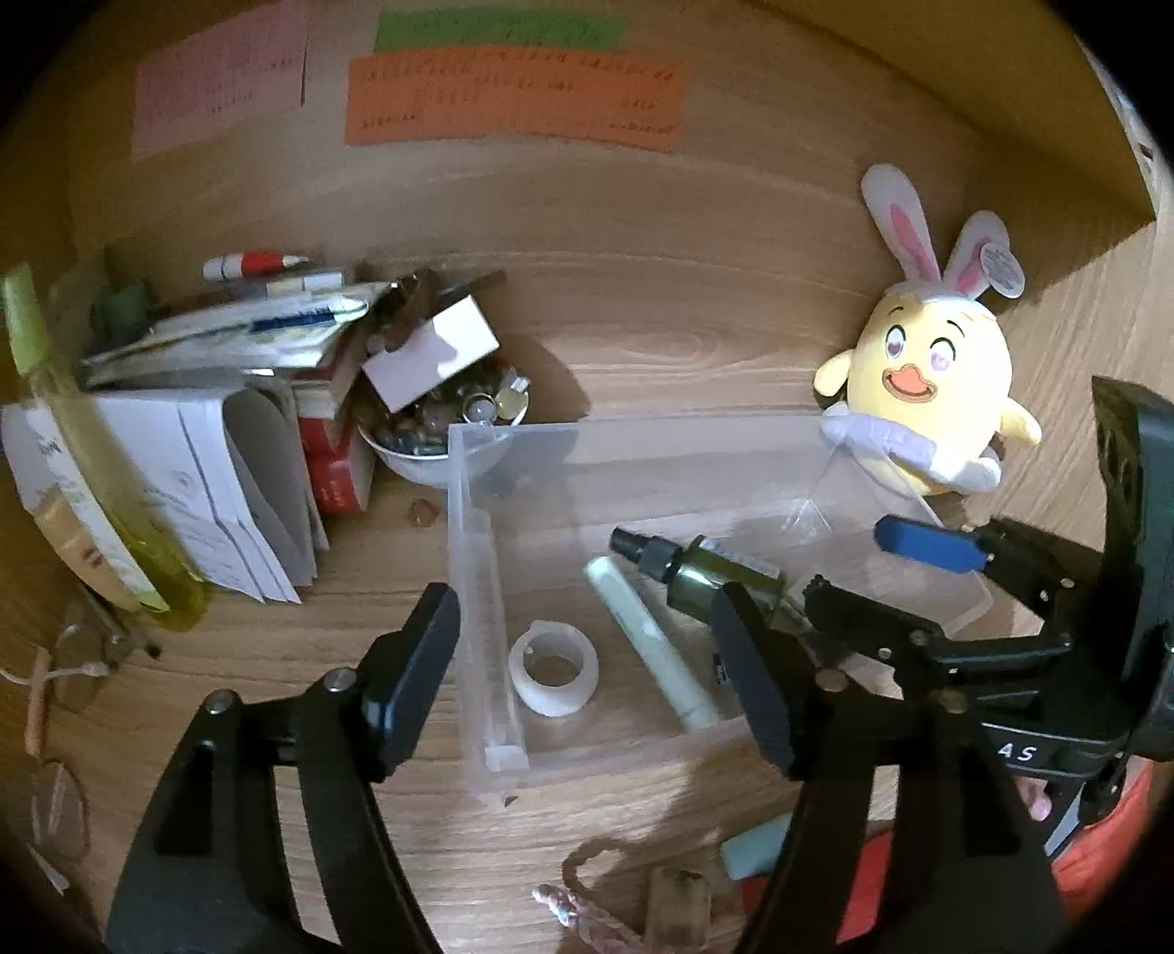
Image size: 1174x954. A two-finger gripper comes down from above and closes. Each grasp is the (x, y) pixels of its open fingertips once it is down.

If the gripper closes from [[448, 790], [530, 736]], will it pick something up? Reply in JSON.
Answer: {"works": true}

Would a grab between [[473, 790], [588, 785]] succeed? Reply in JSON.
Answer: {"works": false, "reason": "finger_hits_object"}

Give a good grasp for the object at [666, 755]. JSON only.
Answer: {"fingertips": [[554, 837], [594, 727]]}

